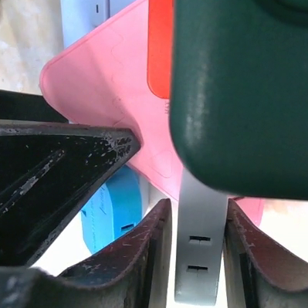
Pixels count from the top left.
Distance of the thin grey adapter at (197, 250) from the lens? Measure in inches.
4.7 inches
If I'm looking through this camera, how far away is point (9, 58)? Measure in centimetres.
28.1 centimetres
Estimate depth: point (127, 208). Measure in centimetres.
16.8 centimetres
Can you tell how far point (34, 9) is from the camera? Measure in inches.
9.9 inches
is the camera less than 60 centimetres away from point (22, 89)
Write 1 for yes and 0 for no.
1
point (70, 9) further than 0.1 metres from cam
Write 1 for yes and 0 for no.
1
